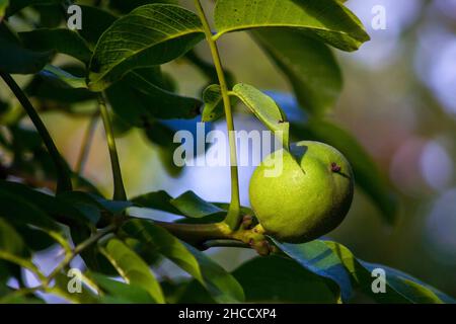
Prompt: Can the hand, opened 6cm, get around the green walnut fruit? Answer yes or no.
Response: Yes

Prompt: Looking at the picture, what's the actual width of the thin green stalk seen at 112,152 (centimetres)?
Response: 0.3

Prompt: Work out how far the green walnut fruit seen at 302,191 is from the green leaf seen at 187,260. Give it in centimetres.
Response: 5.9

